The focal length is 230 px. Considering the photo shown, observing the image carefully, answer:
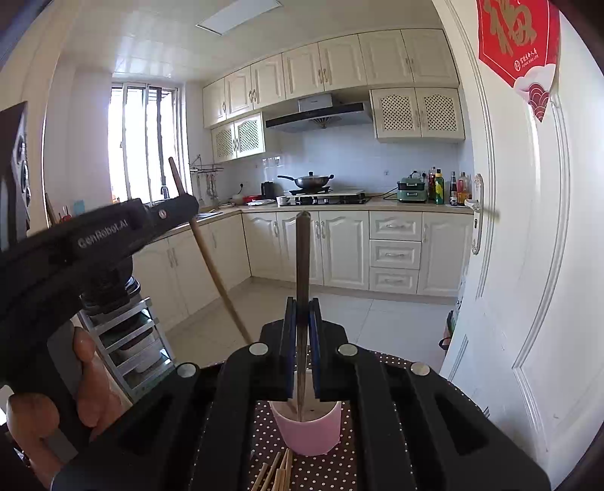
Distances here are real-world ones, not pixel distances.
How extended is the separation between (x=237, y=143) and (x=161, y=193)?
96.5 cm

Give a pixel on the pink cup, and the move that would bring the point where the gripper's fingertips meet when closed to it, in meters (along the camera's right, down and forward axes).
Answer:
(306, 430), offset (0.006, 0.153, 0.060)

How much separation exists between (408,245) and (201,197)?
2121 millimetres

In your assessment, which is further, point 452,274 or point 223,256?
point 223,256

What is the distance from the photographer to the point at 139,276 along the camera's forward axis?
1.258 metres

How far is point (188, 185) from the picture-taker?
2230mm

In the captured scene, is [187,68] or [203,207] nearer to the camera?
[187,68]

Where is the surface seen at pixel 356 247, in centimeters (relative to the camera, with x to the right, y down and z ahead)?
(43.6, -0.5, 178.5)

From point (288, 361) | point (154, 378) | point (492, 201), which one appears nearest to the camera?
point (288, 361)

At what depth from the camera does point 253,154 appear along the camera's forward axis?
7.338 ft

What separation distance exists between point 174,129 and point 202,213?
3.311ft

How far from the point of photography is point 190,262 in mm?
1659

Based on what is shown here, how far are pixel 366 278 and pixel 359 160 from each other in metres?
1.089

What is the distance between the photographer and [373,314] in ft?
5.349

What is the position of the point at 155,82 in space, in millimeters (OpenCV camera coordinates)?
(-1507, -1726, 1621)

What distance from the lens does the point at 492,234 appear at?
483 mm

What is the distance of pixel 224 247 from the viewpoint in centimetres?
201.3

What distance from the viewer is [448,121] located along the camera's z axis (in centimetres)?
136.0
